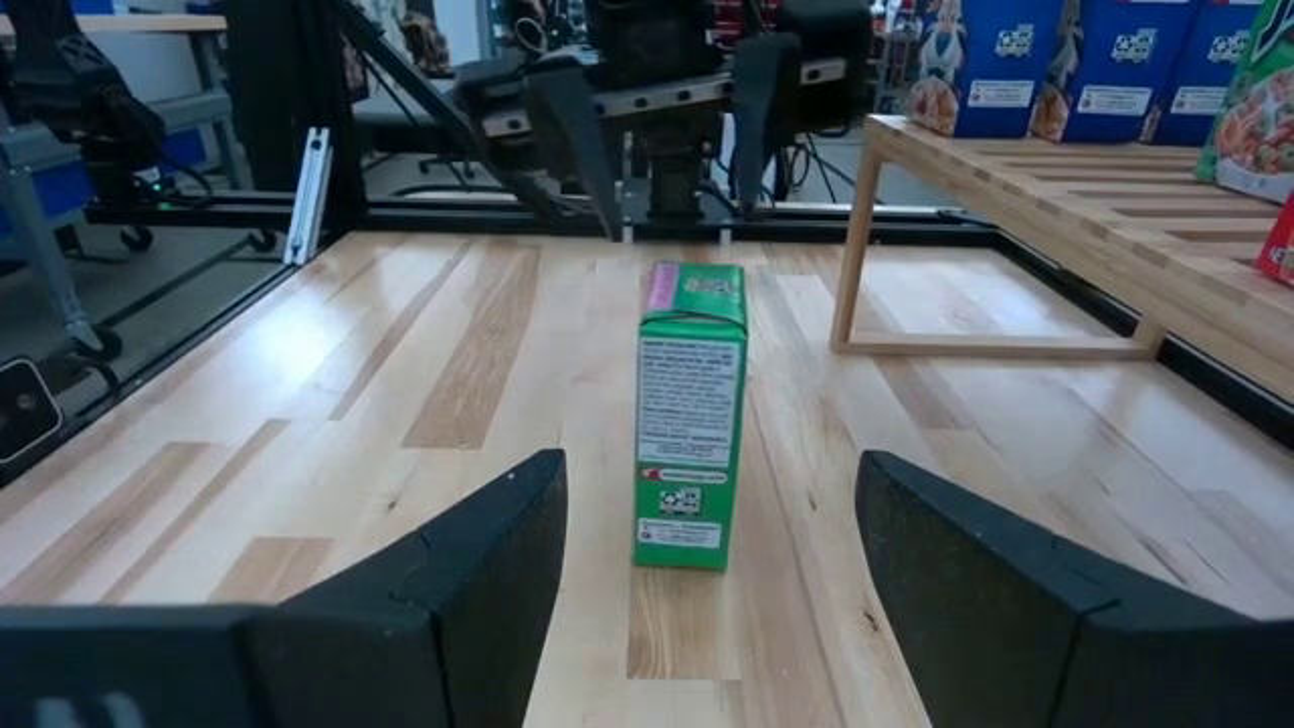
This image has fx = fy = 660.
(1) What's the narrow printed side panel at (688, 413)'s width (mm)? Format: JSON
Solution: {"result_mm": 41}
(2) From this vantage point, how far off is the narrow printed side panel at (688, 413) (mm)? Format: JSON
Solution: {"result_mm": 264}
